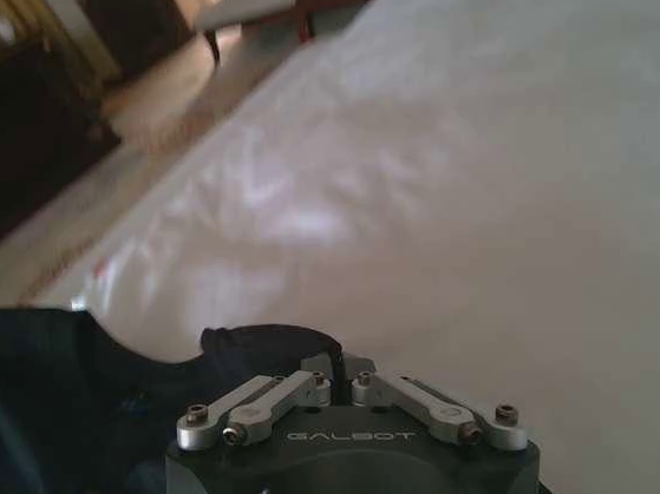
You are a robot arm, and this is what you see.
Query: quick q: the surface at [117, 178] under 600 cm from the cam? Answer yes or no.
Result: yes
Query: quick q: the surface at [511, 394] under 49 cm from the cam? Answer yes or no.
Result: yes
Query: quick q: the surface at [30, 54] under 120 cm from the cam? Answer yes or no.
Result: no
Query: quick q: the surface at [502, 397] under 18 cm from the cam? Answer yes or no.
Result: no
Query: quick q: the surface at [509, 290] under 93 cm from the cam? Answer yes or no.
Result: yes
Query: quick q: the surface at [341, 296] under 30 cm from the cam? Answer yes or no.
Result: no
